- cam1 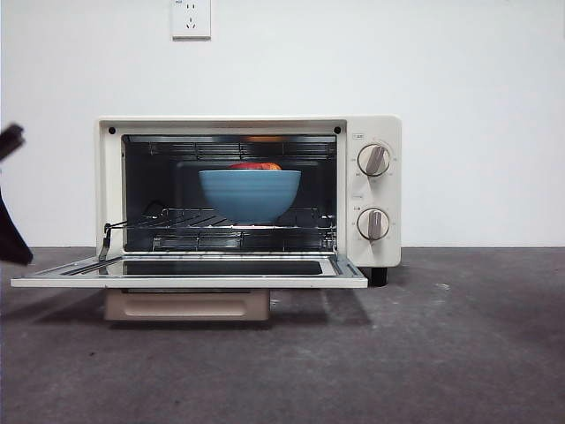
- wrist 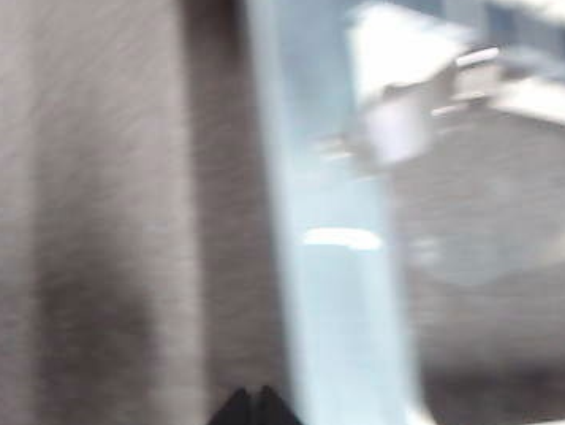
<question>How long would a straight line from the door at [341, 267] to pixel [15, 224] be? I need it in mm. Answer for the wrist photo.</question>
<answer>75 mm.</answer>
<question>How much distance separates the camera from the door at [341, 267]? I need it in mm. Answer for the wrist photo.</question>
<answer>159 mm.</answer>
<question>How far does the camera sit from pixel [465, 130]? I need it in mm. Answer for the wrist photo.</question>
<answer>271 mm.</answer>
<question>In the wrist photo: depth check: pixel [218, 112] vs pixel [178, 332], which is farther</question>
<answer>Pixel [218, 112].</answer>
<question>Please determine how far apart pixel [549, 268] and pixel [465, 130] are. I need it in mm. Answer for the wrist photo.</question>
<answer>62 mm.</answer>
